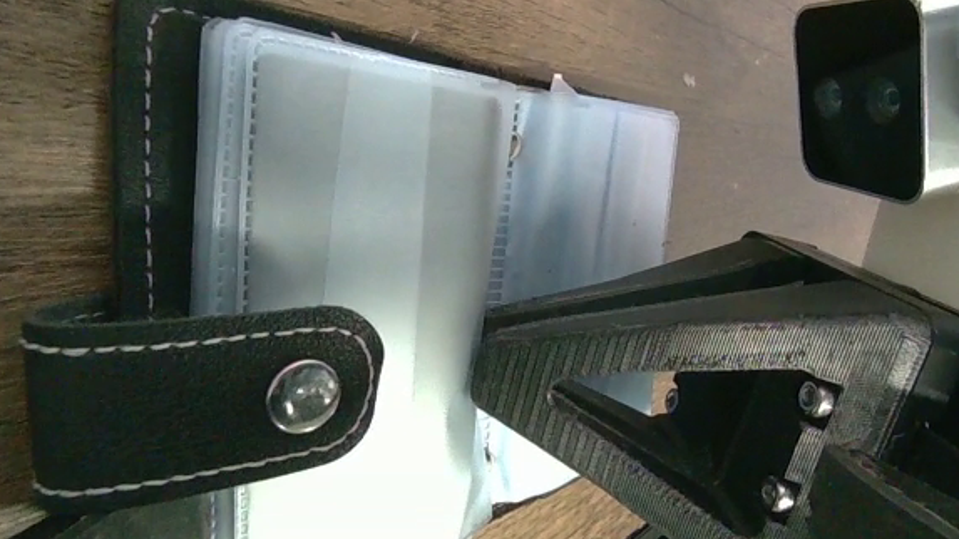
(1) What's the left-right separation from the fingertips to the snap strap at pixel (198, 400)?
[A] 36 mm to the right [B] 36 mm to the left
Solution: [B]
